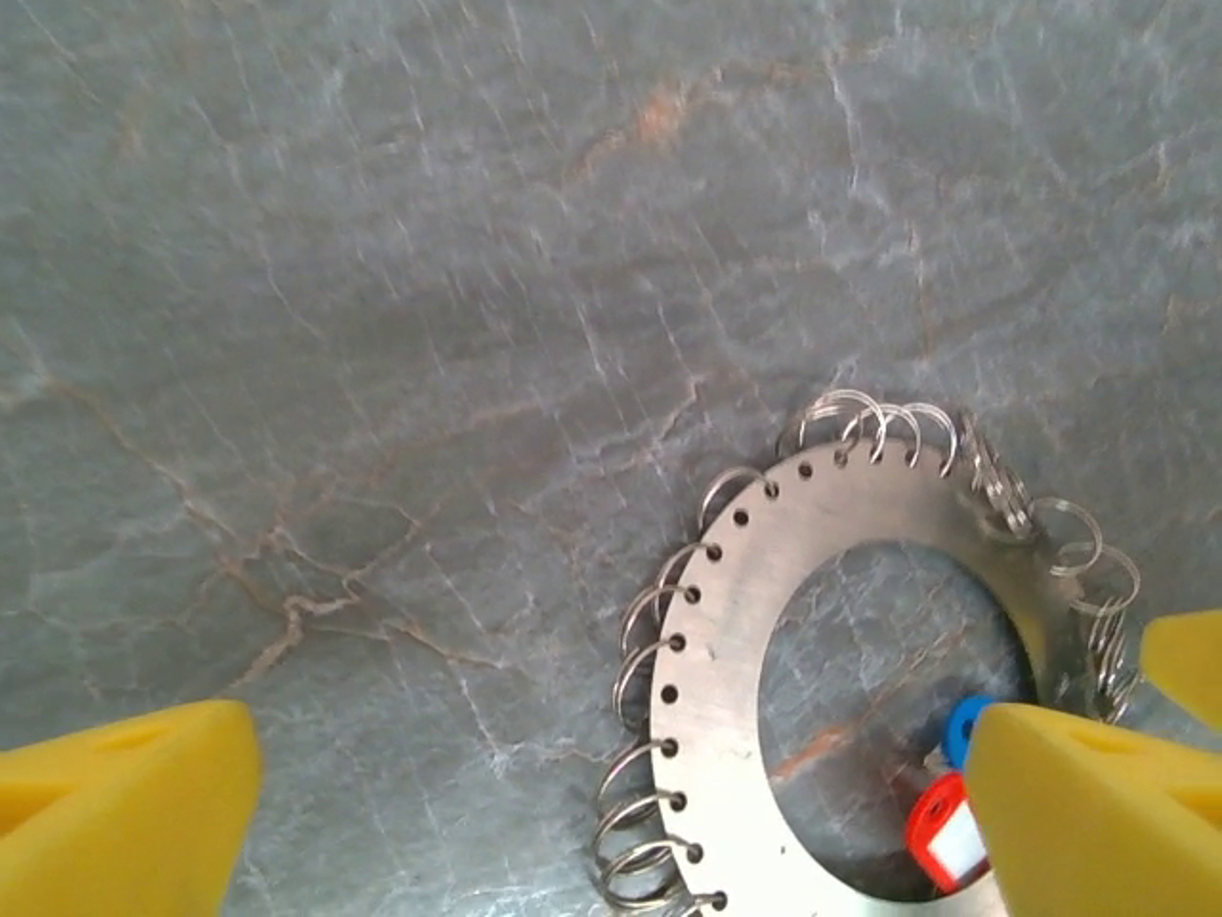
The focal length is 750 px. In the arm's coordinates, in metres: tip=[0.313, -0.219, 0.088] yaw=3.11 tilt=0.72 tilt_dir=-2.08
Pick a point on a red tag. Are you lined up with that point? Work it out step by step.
Red tag: pixel (940, 833)
Spot straight below the gripper: (485, 676)
Gap right in the image ≈ 0.103 m
Gap up in the image ≈ -0.038 m
Image right, in the arm's axes = (cos(yaw), sin(yaw)) = (cos(3.11), sin(3.11)) = (-1.000, 0.032)
Image up, in the arm's axes = (-sin(yaw), cos(yaw)) = (-0.032, -1.000)
Move = gap right × image right + gap up × image up = 0.103 × (-1.000, 0.032) + (-0.038) × (-0.032, -1.000) = (-0.102, 0.041) m
Target = tip + move = (0.313, -0.219) + (-0.102, 0.041) = (0.211, -0.178) m
Distance to move = √((-0.102)² + 0.041²) = 0.110 m
Lined up (within 0.02 m)? 0.110 ≥ 0.02, so no
